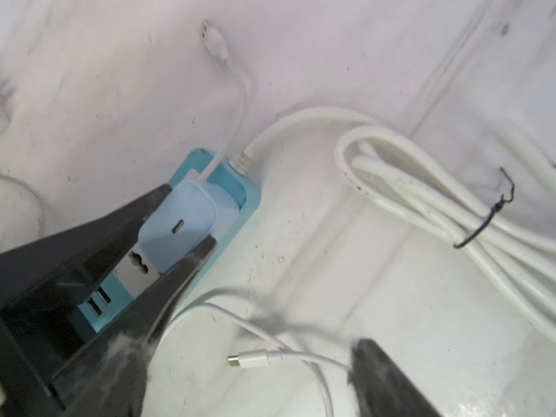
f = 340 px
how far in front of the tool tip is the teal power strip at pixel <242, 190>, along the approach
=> 11.0 cm
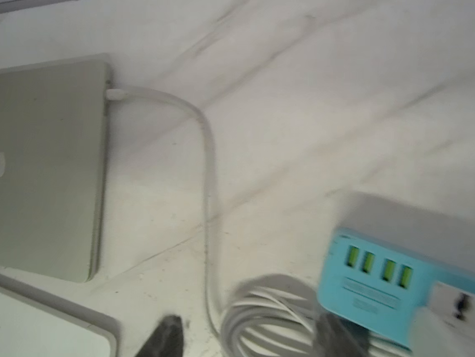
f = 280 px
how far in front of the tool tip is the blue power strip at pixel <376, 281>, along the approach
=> 7.0 cm
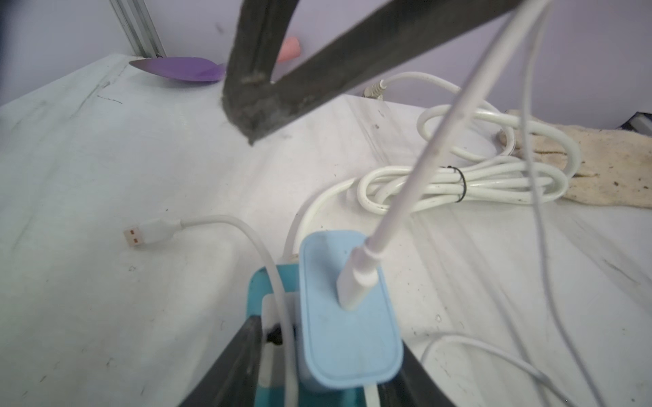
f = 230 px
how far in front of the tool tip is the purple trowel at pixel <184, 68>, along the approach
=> 27.5 cm
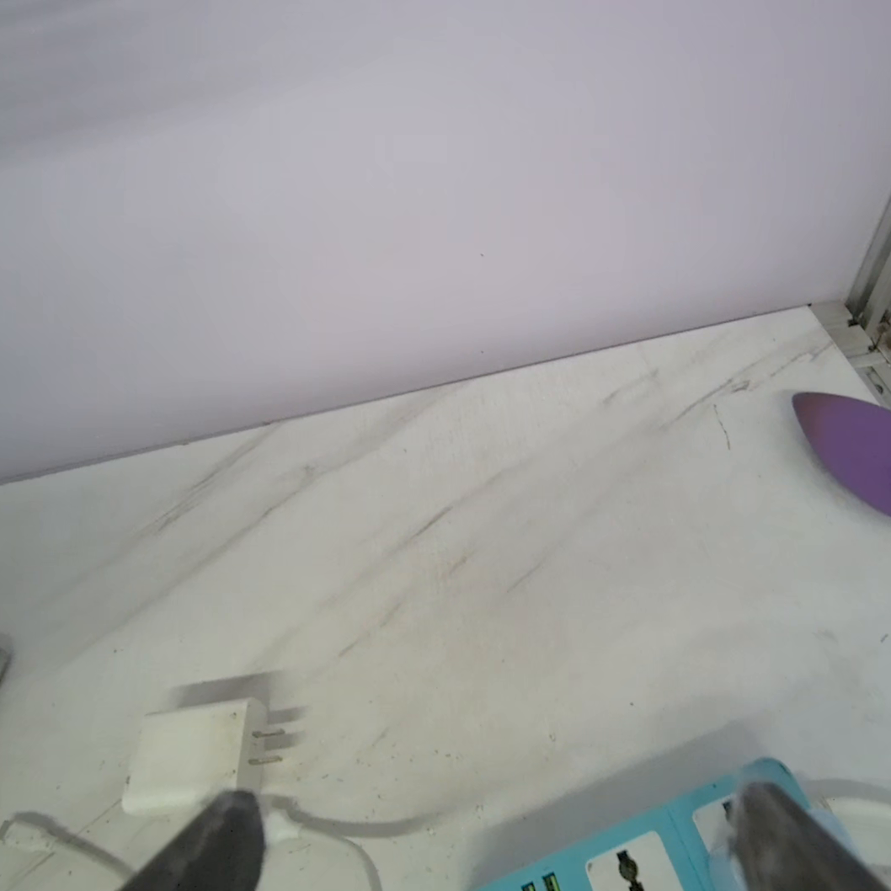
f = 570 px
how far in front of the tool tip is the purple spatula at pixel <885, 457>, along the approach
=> 26.2 cm
